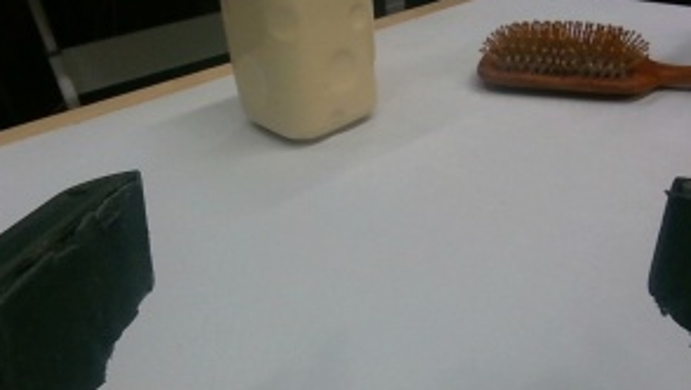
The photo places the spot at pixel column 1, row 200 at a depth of 32.4 cm.
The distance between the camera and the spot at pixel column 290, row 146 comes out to 35.2 cm.
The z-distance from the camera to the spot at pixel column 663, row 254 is 8.7 cm.
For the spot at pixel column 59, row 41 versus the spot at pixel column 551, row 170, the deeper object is the spot at pixel column 59, row 41.
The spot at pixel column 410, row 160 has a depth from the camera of 32.2 cm.
